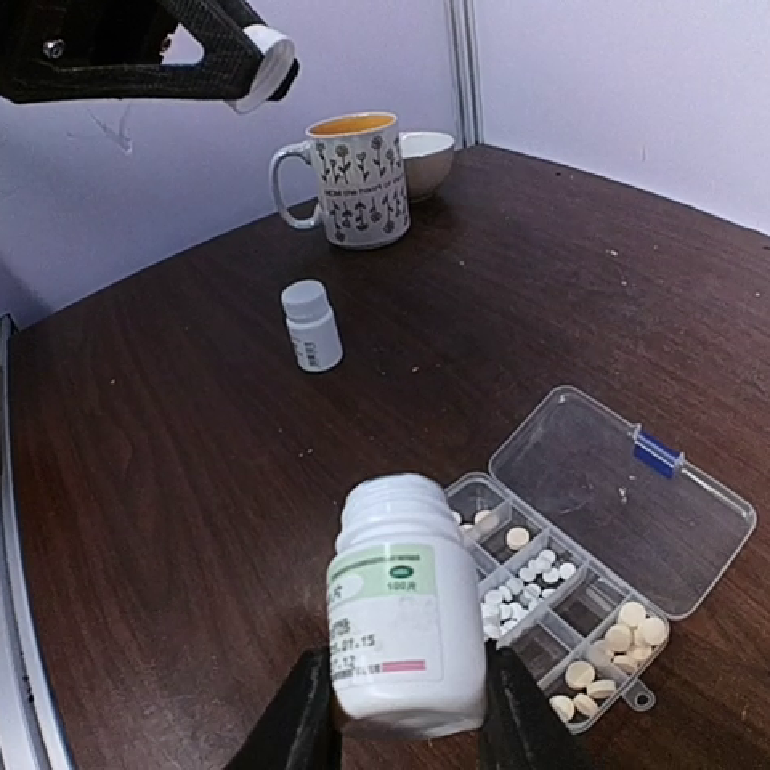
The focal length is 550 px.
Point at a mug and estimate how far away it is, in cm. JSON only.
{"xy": [352, 151], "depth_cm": 45.0}
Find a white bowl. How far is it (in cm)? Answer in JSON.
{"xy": [427, 151], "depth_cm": 58.8}
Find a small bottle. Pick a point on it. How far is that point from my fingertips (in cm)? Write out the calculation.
Where the fingertips would meet: at (409, 672), depth ≈ 9.2 cm
Small bottle: at (305, 303), depth ≈ 34.4 cm
Forward = object depth − fingertip depth = 34.4 − 9.2 = 25.2 cm
Right of the fingertips ≈ -6.3 cm
Down from the fingertips ≈ -10.4 cm
Total distance = √(forward² + right² + down²) = √(25.2² + (-6.3)² + (-10.4)²) = 28.0 cm
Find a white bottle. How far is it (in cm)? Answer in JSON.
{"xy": [405, 618], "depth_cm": 8.1}
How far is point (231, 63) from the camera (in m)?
0.13
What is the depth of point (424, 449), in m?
0.31
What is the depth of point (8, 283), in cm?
52.0
